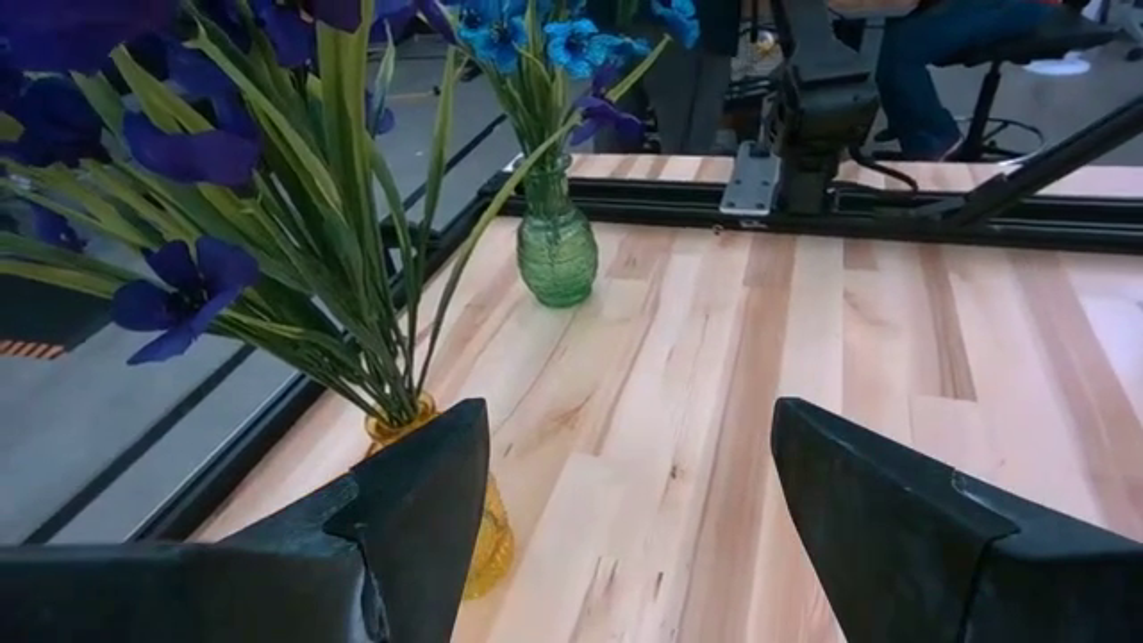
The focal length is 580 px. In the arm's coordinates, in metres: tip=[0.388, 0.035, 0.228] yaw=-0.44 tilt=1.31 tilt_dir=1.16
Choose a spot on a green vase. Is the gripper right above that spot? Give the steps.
Green vase: pixel (558, 250)
Spot straight below the gripper: below the image
Gap right in the image ≈ -0.044 m
Gap up in the image ≈ 0.375 m
Image right, in the arm's axes = (cos(yaw), sin(yaw)) = (cos(-0.44), sin(-0.44)) = (0.905, -0.426)
Image up, in the arm's axes = (-sin(yaw), cos(yaw)) = (0.426, 0.905)
Move = gap right · image right + gap up · image up = -0.044 · (0.905, -0.426) + 0.375 · (0.426, 0.905) = (0.120, 0.358) m
Goal = tip + move = (0.388, 0.035) + (0.120, 0.358) = (0.508, 0.393) m
Length of the move = √(0.120² + 0.358²) = 0.378 m
Lined up (within 0.02 m)? 0.378 ≥ 0.02, so no
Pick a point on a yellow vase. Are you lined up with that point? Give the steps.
Yellow vase: pixel (493, 552)
Spot straight below the gripper: below the image
Gap right in the image ≈ -0.079 m
Gap up in the image ≈ 0.119 m
Image right, in the arm's axes = (cos(yaw), sin(yaw)) = (cos(-0.44), sin(-0.44)) = (0.905, -0.426)
Image up, in the arm's axes = (-sin(yaw), cos(yaw)) = (0.426, 0.905)
Move = gap right · image right + gap up · image up = -0.079 · (0.905, -0.426) + 0.119 · (0.426, 0.905) = (-0.021, 0.141) m
Goal = tip + move = (0.388, 0.035) + (-0.021, 0.141) = (0.367, 0.176) m
Length of the move = √((-0.021)² + 0.141²) = 0.143 m
Lined up (within 0.02 m)? 0.143 ≥ 0.02, so no
